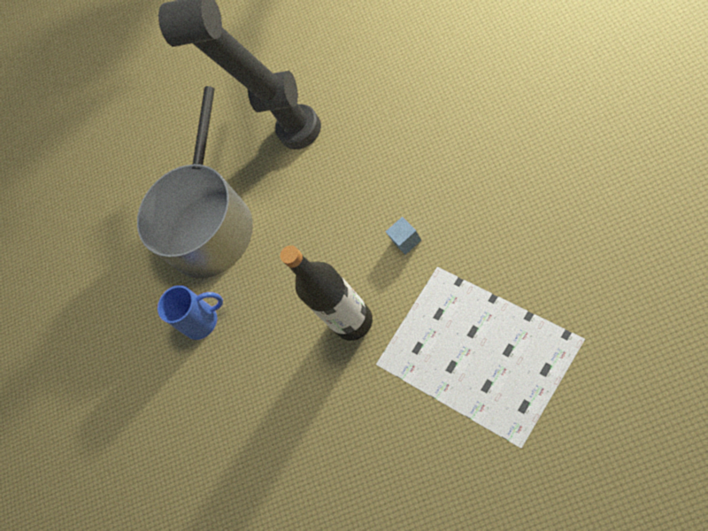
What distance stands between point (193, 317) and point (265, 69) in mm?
477

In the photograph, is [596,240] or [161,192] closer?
[596,240]

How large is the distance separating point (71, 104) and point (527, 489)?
4.572 ft

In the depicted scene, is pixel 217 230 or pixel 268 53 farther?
pixel 268 53

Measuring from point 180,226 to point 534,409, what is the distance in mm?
829

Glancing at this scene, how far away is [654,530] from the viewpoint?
1307 millimetres

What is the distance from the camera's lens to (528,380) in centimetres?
146.1

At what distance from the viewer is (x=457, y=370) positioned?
1.509 metres

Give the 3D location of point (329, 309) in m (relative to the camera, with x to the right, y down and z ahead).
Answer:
(-0.041, 0.073, 1.464)

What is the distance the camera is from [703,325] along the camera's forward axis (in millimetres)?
1403

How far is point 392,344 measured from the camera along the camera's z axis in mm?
1568

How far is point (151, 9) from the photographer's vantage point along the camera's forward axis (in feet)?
7.014

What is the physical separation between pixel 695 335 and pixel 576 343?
185 mm

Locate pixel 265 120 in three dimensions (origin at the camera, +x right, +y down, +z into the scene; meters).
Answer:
(-0.190, -0.309, 1.876)

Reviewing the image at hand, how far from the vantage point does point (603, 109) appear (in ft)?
5.311

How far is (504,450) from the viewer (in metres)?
1.428

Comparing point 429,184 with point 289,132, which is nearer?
point 429,184
